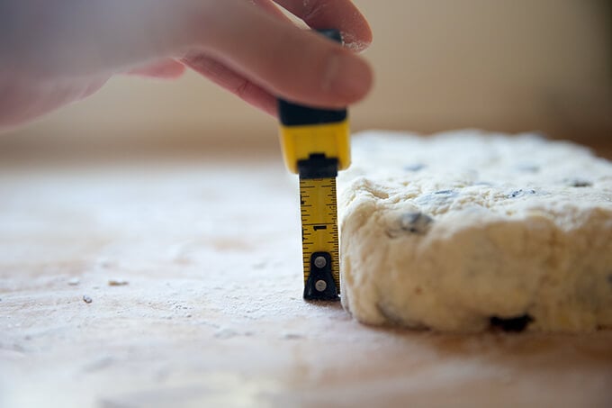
Operator: What's the distance to the extended measuring tape from the camera position? Give it in centimetres. Round it. Number only.
Robot: 34
